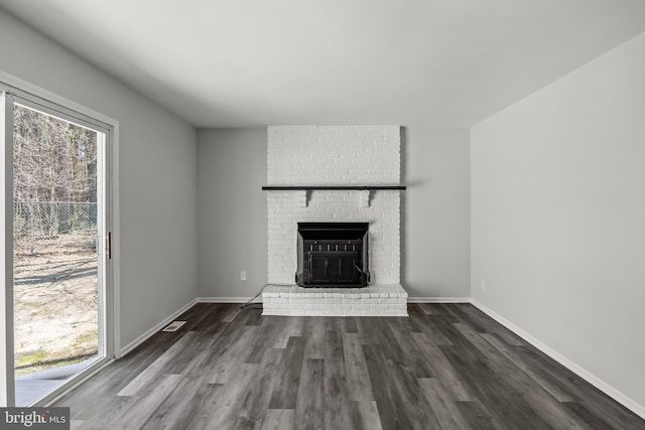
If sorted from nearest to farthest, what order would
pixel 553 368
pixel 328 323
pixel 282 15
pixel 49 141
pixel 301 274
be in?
1. pixel 282 15
2. pixel 49 141
3. pixel 553 368
4. pixel 328 323
5. pixel 301 274

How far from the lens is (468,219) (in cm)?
442

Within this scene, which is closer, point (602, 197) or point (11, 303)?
point (11, 303)

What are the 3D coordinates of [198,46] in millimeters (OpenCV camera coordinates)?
(-855, -1156, 2178)

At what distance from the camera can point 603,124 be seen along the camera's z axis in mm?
2301

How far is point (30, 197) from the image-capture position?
6.59 ft

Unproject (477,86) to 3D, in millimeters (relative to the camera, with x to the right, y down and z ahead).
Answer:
(1407, -1174, 2885)

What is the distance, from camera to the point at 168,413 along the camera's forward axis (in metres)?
2.01

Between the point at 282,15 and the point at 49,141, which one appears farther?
the point at 49,141

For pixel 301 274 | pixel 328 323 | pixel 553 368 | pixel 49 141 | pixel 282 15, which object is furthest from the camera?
pixel 301 274

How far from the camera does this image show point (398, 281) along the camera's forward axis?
429cm

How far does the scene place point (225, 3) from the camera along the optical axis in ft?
5.64

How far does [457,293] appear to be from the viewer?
4.41m

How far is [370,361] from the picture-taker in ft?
8.91

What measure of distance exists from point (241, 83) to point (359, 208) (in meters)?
2.25

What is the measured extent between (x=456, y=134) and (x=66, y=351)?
4776 mm

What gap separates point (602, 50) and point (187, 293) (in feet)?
15.5

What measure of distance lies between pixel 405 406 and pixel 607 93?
8.56ft

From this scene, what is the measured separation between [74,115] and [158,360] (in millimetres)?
2070

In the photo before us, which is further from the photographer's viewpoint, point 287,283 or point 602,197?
point 287,283

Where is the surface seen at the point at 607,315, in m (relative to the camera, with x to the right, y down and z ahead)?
(2.03, 0.72, 2.26)

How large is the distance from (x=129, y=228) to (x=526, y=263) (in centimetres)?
387

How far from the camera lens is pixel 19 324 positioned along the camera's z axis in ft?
6.34
